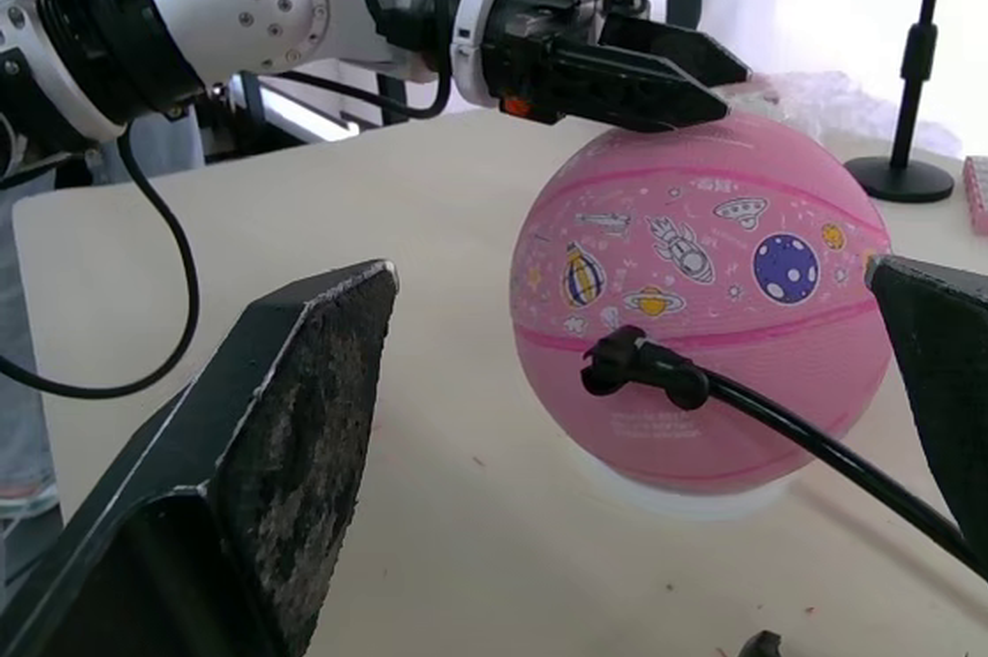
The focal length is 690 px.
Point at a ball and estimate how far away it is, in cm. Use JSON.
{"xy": [725, 237], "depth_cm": 25.6}
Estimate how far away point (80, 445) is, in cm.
34.5
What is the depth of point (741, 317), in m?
0.25
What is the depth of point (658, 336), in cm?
25.4
